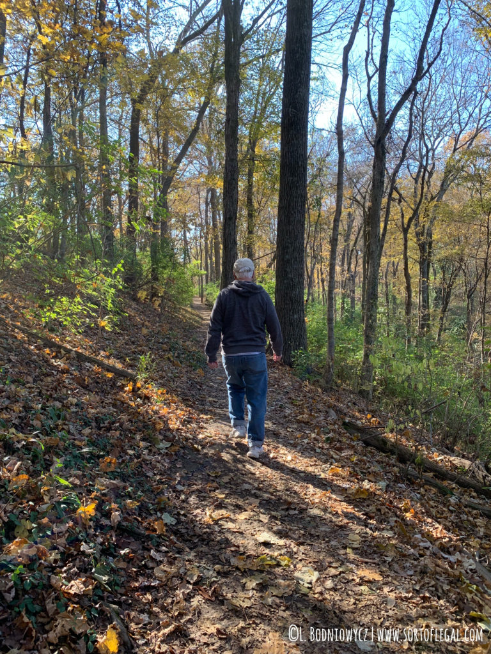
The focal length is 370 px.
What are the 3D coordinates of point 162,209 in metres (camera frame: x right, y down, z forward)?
(-1.21, -1.71, 5.41)

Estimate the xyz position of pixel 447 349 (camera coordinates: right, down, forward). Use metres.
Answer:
(5.06, 0.55, 9.31)

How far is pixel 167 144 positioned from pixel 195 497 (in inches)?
744

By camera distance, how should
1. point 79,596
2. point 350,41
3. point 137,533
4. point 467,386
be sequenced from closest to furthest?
point 79,596
point 137,533
point 467,386
point 350,41

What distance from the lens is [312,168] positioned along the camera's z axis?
1542 centimetres

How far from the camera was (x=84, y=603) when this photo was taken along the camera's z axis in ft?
6.77

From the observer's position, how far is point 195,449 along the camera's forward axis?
15.1 ft

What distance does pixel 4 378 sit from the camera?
13.8 ft

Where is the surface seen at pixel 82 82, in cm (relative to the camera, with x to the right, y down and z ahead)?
(-200, -300, 454)

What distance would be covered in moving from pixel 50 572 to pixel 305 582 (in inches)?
65.7

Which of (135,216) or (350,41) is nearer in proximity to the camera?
(135,216)

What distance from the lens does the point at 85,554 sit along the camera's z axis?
238cm

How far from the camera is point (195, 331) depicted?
1353cm

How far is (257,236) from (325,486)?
612 inches

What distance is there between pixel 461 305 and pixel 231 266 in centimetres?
3176

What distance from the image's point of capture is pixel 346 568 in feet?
9.20

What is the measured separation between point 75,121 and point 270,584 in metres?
5.92

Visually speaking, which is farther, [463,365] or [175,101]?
[175,101]

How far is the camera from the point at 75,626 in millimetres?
1925

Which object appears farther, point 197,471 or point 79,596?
point 197,471

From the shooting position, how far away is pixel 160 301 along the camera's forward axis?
13836 millimetres

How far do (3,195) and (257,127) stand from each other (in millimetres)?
13446

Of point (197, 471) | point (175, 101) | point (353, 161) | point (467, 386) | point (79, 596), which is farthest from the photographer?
point (353, 161)
